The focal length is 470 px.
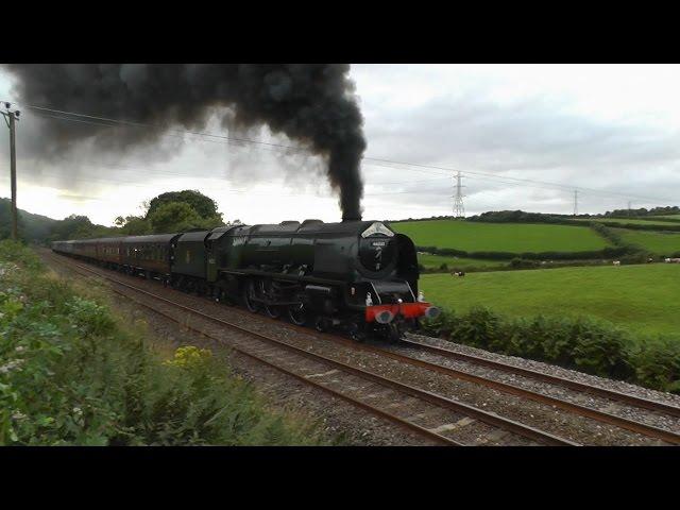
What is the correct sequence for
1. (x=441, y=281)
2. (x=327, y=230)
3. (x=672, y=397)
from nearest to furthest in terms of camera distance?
(x=672, y=397) → (x=327, y=230) → (x=441, y=281)

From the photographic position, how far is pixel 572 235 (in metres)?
44.1

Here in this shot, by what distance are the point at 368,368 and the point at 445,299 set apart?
11597 millimetres

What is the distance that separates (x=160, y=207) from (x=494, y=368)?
5362 centimetres

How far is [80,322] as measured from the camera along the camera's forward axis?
28.2 feet

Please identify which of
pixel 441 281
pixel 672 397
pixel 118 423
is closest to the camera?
pixel 118 423

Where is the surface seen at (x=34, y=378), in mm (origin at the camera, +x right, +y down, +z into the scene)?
(-2484, 1007, 3852)

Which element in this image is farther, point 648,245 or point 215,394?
point 648,245

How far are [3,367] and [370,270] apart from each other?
9.76 m

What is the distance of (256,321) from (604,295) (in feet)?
45.3

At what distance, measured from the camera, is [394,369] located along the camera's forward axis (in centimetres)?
1013

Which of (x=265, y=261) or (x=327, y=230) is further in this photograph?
(x=265, y=261)

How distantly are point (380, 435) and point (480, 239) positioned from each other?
41.3 metres

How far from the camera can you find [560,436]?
6.78m

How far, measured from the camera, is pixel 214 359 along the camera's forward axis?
8766 mm

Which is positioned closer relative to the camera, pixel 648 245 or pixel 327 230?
pixel 327 230

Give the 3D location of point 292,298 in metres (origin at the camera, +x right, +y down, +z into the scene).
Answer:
(-1.50, 1.36, 14.98)

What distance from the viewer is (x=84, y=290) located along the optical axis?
14.3 meters

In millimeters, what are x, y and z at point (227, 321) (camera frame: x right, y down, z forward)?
(-3665, 2171, 15484)

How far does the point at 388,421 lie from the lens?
23.7 ft

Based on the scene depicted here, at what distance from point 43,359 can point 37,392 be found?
0.27m

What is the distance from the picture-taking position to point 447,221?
60594 mm

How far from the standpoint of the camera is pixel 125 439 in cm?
397
